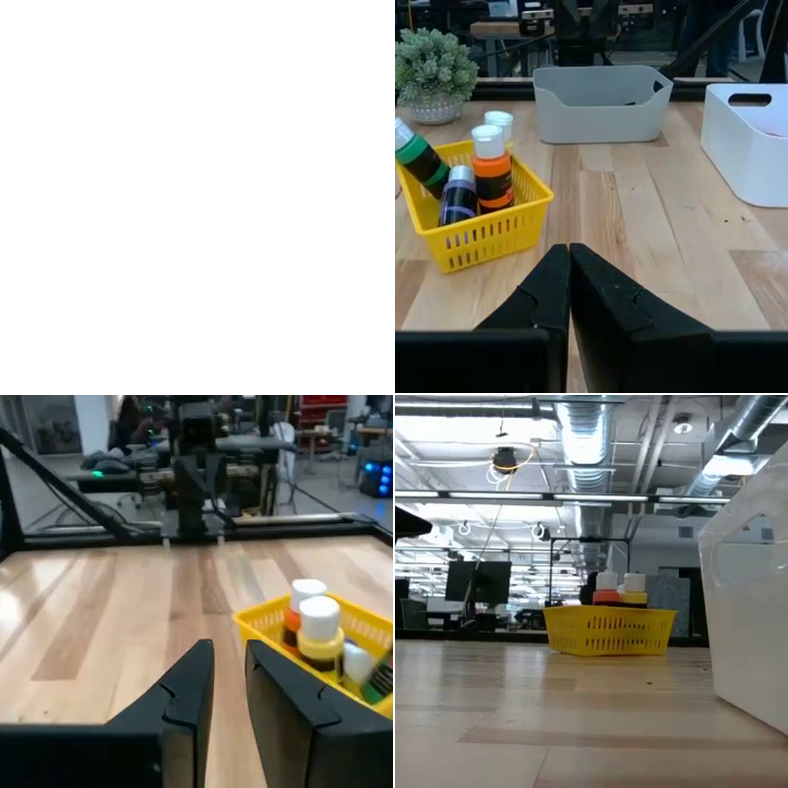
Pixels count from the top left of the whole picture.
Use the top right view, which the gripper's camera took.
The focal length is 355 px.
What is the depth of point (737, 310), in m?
0.262
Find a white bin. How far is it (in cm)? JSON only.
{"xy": [784, 175], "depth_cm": 34.7}
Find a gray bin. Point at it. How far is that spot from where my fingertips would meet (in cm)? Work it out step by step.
Where the fingertips would meet: at (573, 261), depth ≈ 11.0 cm
Gray bin: at (601, 109), depth ≈ 48.9 cm
Forward = object depth − fingertip depth = 48.9 − 11.0 = 37.9 cm
Right of the fingertips ≈ 7.5 cm
Down from the fingertips ≈ -14.4 cm
Total distance = √(forward² + right² + down²) = √(37.9² + 7.5² + (-14.4)²) = 41.2 cm
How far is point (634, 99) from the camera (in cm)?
59.8
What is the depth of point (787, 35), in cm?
60.5
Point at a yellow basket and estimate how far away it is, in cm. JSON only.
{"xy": [475, 233], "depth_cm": 27.8}
